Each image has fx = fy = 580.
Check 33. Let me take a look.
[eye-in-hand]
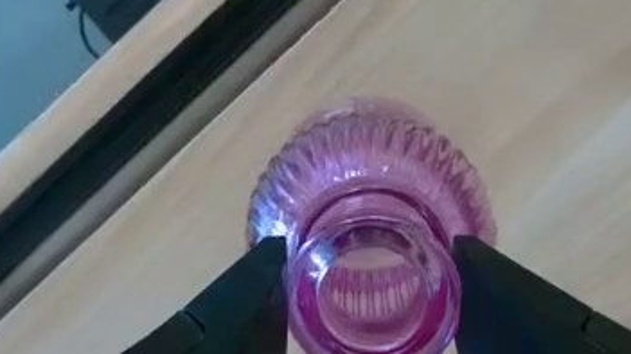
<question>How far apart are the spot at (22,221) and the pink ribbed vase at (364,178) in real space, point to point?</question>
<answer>Approximately 19.1 centimetres.</answer>
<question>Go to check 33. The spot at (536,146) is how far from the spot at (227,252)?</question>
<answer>Approximately 13.2 centimetres.</answer>
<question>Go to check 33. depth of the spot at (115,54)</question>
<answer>Approximately 25.9 centimetres.</answer>
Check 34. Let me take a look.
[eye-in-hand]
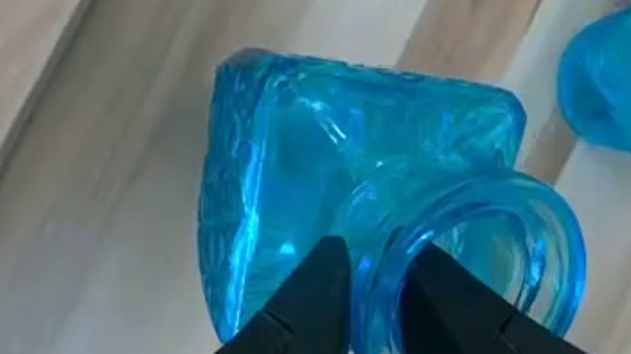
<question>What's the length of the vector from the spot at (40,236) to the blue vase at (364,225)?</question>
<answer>Approximately 14.4 centimetres.</answer>
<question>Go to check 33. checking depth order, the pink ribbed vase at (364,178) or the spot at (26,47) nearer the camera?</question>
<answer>The pink ribbed vase at (364,178).</answer>
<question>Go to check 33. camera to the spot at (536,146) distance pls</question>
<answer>Approximately 23.5 centimetres.</answer>
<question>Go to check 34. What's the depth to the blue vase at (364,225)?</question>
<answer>Approximately 10.9 centimetres.</answer>
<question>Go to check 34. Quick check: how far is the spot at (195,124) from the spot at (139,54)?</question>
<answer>Approximately 3.2 centimetres.</answer>
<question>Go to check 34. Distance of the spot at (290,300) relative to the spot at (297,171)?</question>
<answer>Approximately 4.4 centimetres.</answer>
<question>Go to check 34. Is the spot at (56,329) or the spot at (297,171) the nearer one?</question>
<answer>The spot at (297,171).</answer>
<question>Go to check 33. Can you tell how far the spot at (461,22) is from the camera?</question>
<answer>Approximately 23.1 centimetres.</answer>
